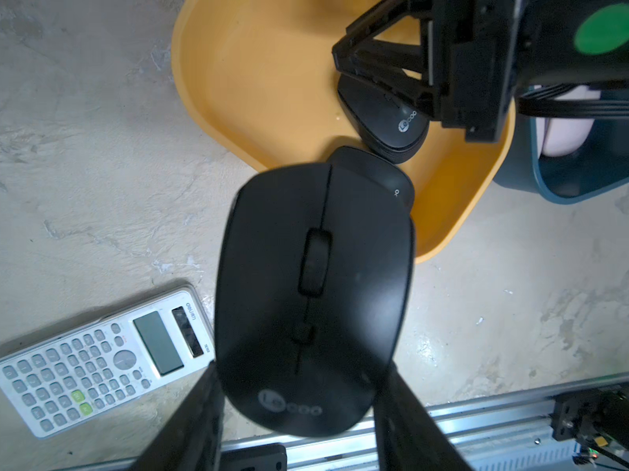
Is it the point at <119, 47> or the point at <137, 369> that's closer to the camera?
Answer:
point at <119, 47>
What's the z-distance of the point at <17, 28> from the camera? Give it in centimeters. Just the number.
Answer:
17.5
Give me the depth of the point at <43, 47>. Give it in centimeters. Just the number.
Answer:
18.1
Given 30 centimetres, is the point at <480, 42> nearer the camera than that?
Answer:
Yes
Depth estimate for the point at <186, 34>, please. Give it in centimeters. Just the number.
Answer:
15.3
